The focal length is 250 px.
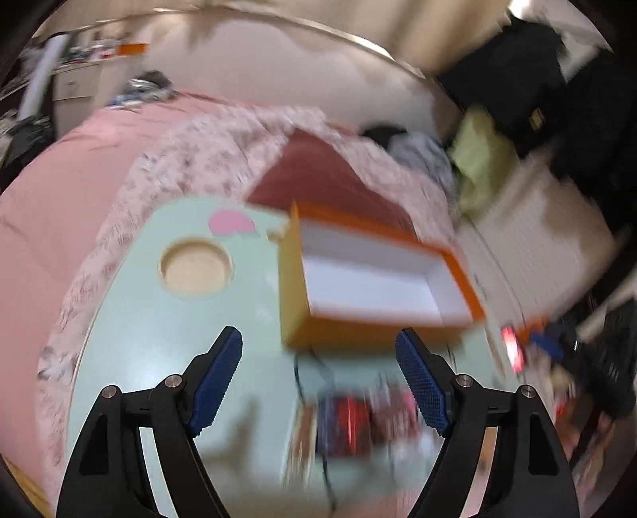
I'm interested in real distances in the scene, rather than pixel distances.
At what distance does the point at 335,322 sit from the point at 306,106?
1381 millimetres

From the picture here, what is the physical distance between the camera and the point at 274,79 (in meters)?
1.047

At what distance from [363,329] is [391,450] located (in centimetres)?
12.0

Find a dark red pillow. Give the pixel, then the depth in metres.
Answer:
[318, 175], 0.375 metres

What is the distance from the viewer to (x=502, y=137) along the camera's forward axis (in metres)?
0.707

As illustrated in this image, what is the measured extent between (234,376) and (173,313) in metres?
0.077

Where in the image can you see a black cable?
(298, 376)

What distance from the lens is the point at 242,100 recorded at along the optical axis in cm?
111.7

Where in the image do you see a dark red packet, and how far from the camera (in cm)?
[350, 422], 15.5 cm

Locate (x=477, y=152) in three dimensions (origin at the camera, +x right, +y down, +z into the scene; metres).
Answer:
(0.716, -0.519, 0.842)

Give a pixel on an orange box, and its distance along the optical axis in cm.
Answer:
[292, 279], 21.2 cm

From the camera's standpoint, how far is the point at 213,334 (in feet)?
0.626

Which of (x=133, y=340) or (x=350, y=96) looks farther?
(x=350, y=96)

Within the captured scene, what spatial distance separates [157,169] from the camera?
0.501 metres

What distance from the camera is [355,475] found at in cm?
14.6

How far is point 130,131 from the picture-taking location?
2.072 ft

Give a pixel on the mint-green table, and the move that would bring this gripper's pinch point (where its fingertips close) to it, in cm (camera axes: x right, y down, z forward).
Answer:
(159, 339), offset (-13.0, 2.4, 3.5)

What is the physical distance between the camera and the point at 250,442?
143mm

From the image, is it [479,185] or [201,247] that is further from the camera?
[479,185]

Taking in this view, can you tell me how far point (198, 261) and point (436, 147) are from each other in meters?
1.247

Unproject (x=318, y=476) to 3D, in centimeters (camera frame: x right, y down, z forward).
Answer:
(0.1, 16.0, 13.9)

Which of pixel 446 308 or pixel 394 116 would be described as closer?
pixel 446 308
